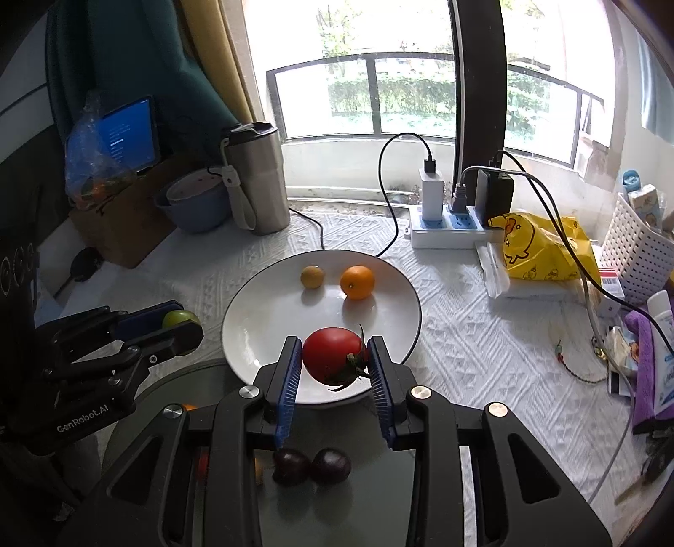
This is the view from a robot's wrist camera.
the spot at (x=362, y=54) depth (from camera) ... 122 cm
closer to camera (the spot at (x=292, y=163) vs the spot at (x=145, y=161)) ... the spot at (x=145, y=161)
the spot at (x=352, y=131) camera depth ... 169 cm
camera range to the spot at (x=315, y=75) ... 144 cm
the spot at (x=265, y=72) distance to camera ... 144 cm
